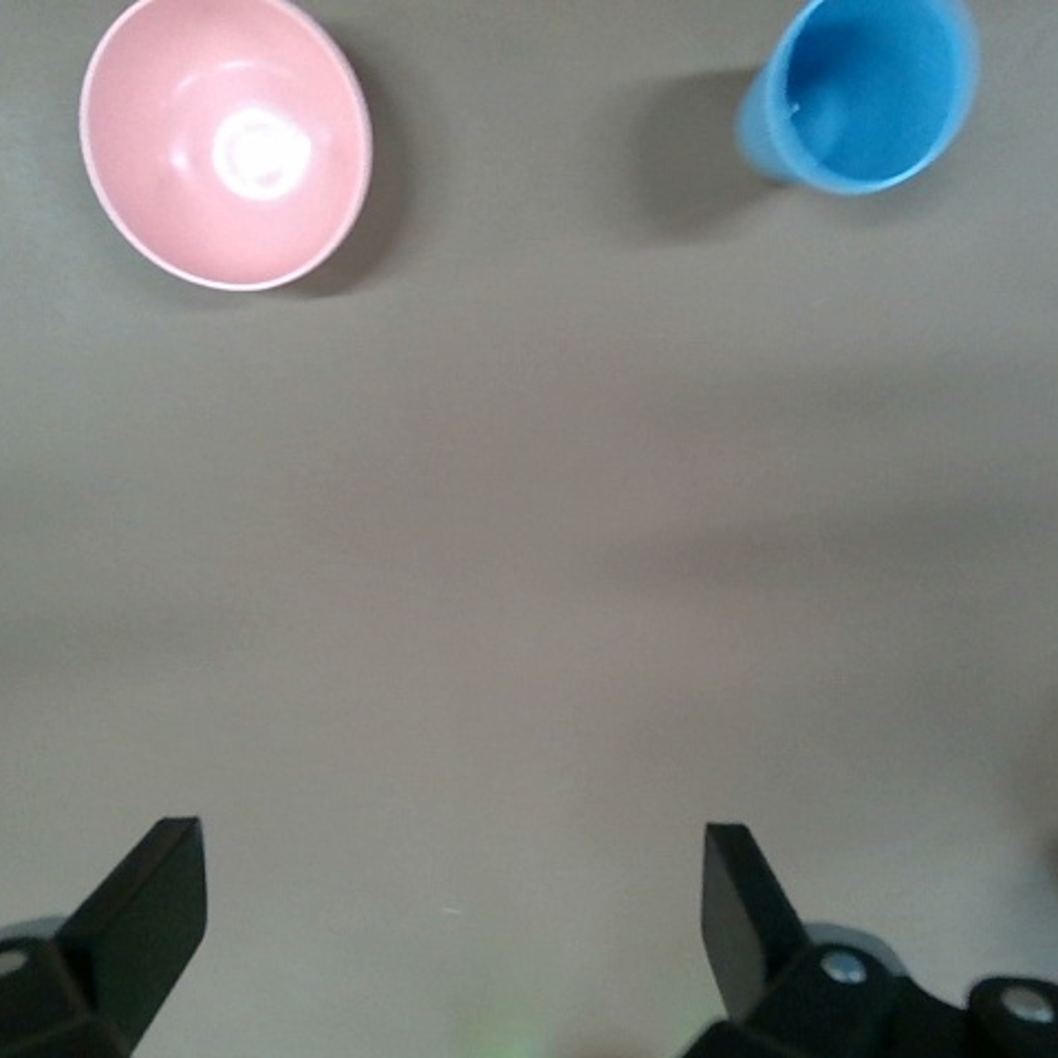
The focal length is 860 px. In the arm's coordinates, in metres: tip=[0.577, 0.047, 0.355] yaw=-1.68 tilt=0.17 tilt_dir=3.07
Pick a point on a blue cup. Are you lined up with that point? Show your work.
Blue cup: pixel (862, 93)
Spot straight below the gripper: (490, 462)
Gap right in the image ≈ 0.192 m
Gap up in the image ≈ 0.194 m
Image right, in the arm's axes = (cos(yaw), sin(yaw)) = (cos(-1.68), sin(-1.68)) = (-0.109, -0.994)
Image up, in the arm's axes = (-sin(yaw), cos(yaw)) = (0.994, -0.109)
Move = gap right · image right + gap up · image up = 0.192 · (-0.109, -0.994) + 0.194 · (0.994, -0.109) = (0.172, -0.212) m
New position = tip + move = (0.577, 0.047) + (0.172, -0.212) = (0.749, -0.165) m
Distance to move = √(0.172² + (-0.212)²) = 0.273 m
Lined up (within 0.02 m)? 0.273 ≥ 0.02, so no
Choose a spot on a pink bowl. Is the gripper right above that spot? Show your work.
Pink bowl: pixel (228, 126)
Spot straight below the gripper: (490, 462)
Gap right in the image ≈ -0.135 m
Gap up in the image ≈ 0.185 m
Image right, in the arm's axes = (cos(yaw), sin(yaw)) = (cos(-1.68), sin(-1.68)) = (-0.109, -0.994)
Image up, in the arm's axes = (-sin(yaw), cos(yaw)) = (0.994, -0.109)
Move = gap right · image right + gap up · image up = -0.135 · (-0.109, -0.994) + 0.185 · (0.994, -0.109) = (0.199, 0.114) m
New position = tip + move = (0.577, 0.047) + (0.199, 0.114) = (0.776, 0.161) m
Distance to move = √(0.199² + 0.114²) = 0.229 m
Lined up (within 0.02 m)? 0.229 ≥ 0.02, so no
